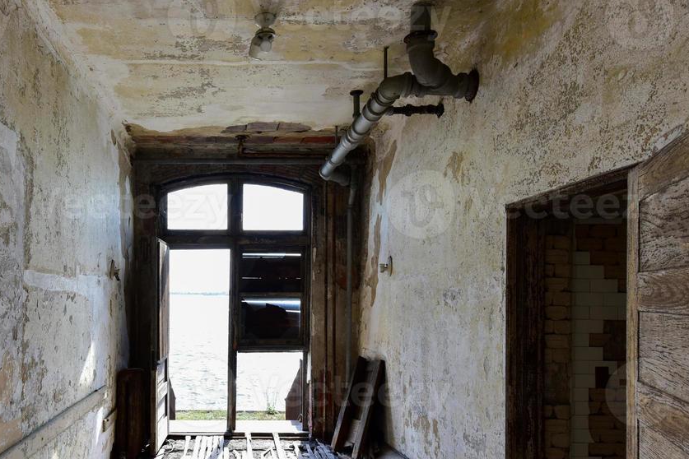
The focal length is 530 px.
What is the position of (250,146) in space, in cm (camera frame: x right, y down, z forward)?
(-108, -93, 581)

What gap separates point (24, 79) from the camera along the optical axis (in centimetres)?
244

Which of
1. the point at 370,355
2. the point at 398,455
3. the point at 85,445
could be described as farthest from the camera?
the point at 370,355

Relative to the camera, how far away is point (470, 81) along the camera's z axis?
10.3 feet

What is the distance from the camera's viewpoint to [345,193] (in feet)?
20.2

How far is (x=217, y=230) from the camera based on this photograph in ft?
19.9

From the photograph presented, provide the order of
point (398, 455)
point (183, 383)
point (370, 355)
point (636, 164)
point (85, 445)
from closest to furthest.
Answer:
point (636, 164) → point (85, 445) → point (398, 455) → point (370, 355) → point (183, 383)

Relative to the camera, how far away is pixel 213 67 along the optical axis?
11.7 ft

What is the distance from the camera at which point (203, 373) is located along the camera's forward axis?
44.2ft

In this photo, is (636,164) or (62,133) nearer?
(636,164)

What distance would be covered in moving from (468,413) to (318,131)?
3190 mm

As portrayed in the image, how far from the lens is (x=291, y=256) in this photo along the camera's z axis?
20.3 feet

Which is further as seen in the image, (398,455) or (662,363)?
(398,455)

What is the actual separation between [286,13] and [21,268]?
6.26ft

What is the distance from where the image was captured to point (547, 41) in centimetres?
246

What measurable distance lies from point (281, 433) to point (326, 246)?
2.16 m

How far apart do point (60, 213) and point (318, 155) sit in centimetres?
341

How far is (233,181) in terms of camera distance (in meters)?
6.03

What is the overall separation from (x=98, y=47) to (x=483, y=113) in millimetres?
2313

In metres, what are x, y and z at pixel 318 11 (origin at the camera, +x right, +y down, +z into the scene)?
(-0.16, -1.16, 2.83)

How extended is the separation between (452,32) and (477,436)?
7.46 feet

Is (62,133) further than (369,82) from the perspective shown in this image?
No

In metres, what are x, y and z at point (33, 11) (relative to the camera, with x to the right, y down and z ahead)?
(-1.61, -1.13, 2.50)
